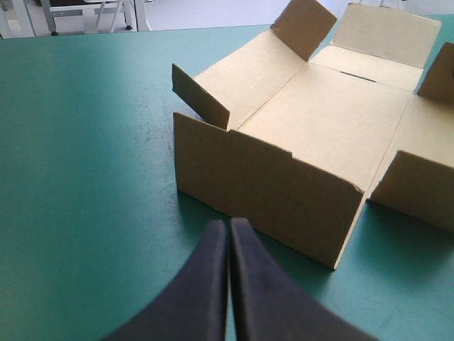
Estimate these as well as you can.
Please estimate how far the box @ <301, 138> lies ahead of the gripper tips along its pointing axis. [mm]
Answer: 326 mm
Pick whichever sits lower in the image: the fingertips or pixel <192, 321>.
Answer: pixel <192, 321>
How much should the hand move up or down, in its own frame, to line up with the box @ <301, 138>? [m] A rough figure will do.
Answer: 0.07 m down
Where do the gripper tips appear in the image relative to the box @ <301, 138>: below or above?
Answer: below
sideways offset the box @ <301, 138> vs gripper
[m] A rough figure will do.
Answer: 0.10 m to the right
